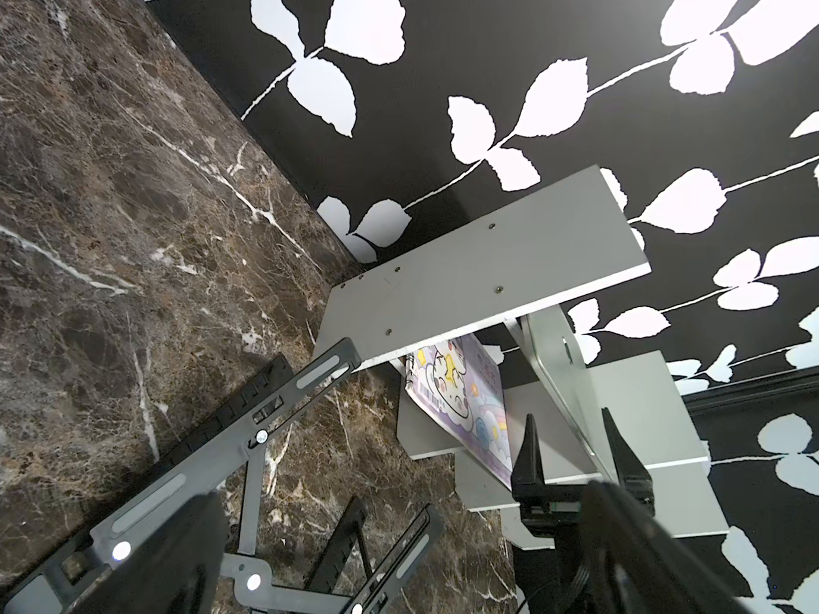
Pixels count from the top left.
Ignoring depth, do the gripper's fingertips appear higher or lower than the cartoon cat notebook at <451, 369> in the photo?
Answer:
lower
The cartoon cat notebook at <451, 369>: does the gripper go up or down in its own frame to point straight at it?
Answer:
down
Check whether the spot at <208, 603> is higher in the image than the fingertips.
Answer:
no
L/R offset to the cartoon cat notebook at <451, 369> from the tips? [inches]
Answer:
right by 3.0 in
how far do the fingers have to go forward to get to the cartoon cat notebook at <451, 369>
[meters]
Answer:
0.347 m
